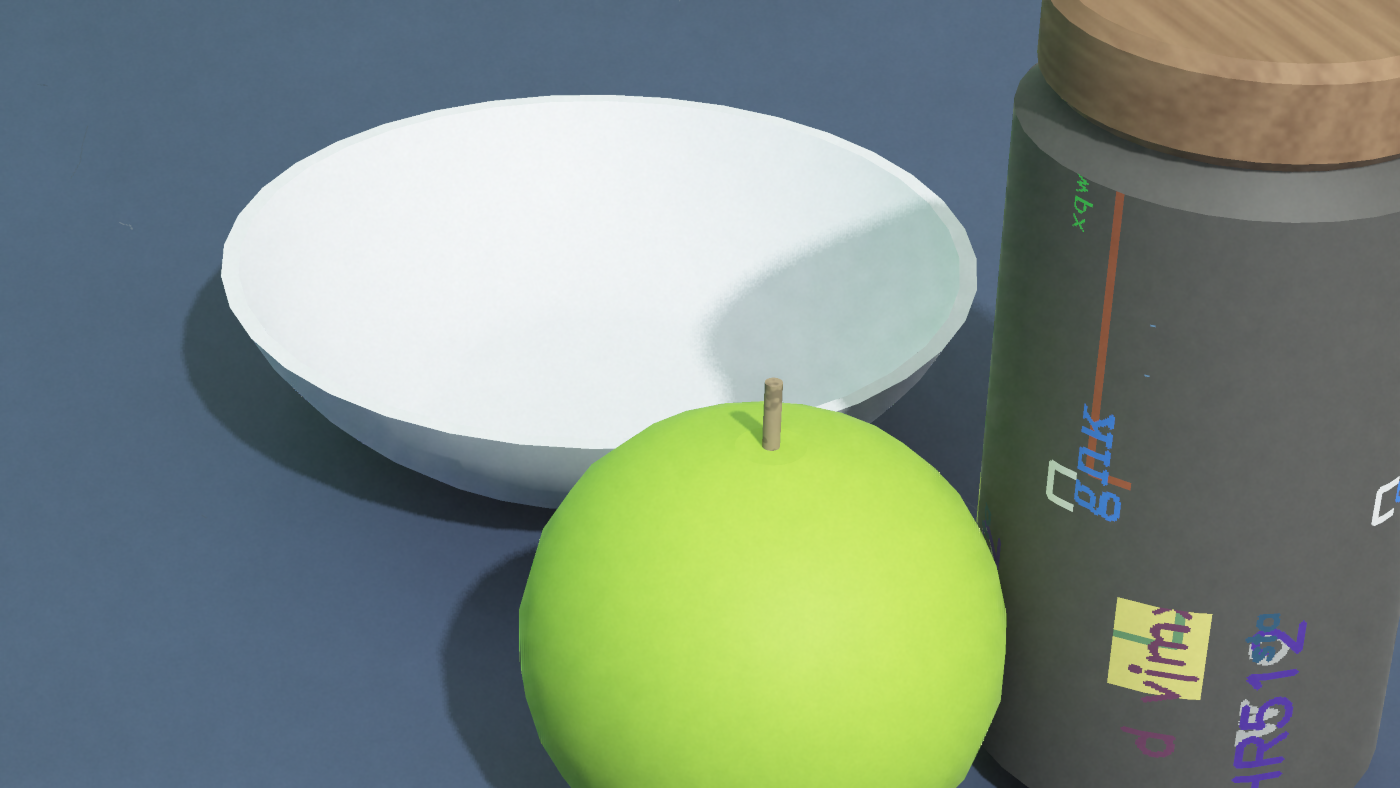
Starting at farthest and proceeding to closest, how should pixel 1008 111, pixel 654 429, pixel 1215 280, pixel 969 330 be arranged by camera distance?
pixel 1008 111 → pixel 969 330 → pixel 654 429 → pixel 1215 280

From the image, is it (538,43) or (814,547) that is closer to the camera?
(814,547)

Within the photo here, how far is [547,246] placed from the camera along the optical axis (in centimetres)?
55.9

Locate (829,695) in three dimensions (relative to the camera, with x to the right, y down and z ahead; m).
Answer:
(0.017, 0.040, 0.378)

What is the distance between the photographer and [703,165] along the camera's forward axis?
1.844 ft

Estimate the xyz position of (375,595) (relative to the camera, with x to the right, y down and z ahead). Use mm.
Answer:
(-54, 33, 474)

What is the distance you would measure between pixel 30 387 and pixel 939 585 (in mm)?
212

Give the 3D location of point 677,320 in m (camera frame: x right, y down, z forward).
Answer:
(-0.004, -0.014, 0.549)

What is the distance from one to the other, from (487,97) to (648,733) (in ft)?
0.94

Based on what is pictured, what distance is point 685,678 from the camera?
0.38m

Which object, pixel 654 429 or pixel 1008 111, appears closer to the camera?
pixel 654 429

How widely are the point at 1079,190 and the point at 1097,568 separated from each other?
56 mm

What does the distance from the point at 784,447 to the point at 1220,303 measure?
63 millimetres

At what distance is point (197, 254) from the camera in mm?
576

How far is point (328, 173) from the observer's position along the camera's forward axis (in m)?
0.54

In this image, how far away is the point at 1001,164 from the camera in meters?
0.62

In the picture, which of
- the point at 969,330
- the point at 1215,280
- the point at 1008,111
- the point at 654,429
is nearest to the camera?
the point at 1215,280

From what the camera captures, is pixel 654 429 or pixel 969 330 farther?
pixel 969 330

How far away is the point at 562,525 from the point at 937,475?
54 millimetres

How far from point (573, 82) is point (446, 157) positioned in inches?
3.96

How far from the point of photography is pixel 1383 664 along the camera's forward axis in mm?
420

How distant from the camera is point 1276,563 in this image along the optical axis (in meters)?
0.39

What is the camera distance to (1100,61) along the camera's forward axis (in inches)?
14.59
